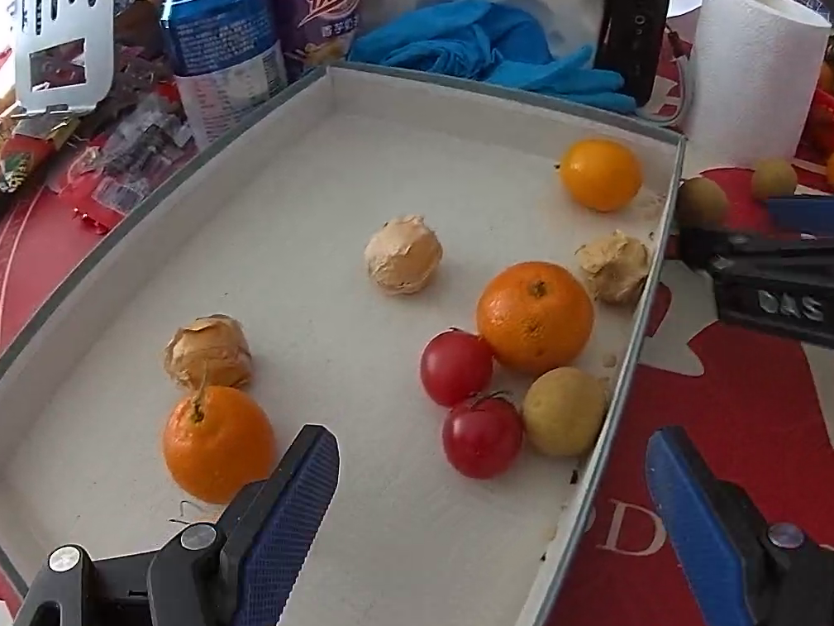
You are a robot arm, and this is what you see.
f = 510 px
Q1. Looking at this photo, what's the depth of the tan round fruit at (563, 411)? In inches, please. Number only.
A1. 5.5

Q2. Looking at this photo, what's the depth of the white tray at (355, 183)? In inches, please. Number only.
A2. 9.5

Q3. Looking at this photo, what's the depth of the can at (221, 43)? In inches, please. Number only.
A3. 8.1

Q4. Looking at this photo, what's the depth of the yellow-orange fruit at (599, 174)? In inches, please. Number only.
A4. 8.4

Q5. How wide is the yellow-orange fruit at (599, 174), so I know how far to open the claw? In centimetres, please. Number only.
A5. 3.8

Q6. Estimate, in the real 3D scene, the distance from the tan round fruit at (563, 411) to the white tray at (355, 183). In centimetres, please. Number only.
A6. 16.1

